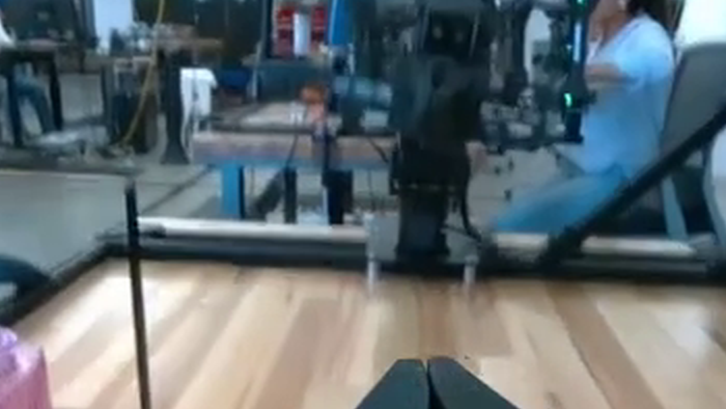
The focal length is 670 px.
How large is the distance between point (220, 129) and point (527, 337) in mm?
1419

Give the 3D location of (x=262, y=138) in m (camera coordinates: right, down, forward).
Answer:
(-0.263, -0.170, 1.792)

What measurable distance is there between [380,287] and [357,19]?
10.88 inches

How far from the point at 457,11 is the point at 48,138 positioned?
468.0 centimetres

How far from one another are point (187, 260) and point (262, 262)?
9.0 centimetres

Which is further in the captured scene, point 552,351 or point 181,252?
point 181,252

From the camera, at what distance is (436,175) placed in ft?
2.414

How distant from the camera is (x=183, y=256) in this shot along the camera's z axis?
0.786 m

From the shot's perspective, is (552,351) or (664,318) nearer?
(552,351)

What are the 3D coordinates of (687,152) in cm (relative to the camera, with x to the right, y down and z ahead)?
(33.9, -5.3, 70.4)

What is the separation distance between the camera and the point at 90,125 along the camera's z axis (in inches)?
184.74

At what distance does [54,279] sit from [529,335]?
0.467 m

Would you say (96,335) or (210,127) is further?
(210,127)

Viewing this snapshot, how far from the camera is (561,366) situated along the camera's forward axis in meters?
0.543

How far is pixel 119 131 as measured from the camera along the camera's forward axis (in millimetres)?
4702

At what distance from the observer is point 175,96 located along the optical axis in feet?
15.222

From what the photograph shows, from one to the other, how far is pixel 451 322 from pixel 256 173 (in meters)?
1.316

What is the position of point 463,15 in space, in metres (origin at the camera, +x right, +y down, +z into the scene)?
(0.083, -0.155, 0.573)

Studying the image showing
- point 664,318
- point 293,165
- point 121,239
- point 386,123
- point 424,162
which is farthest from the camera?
point 293,165

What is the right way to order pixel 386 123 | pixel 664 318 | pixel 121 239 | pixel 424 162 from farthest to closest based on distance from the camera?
pixel 121 239, pixel 424 162, pixel 664 318, pixel 386 123

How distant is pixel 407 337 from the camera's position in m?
0.593

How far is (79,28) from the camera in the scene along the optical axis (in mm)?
4548

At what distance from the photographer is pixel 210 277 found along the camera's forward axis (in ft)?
2.424
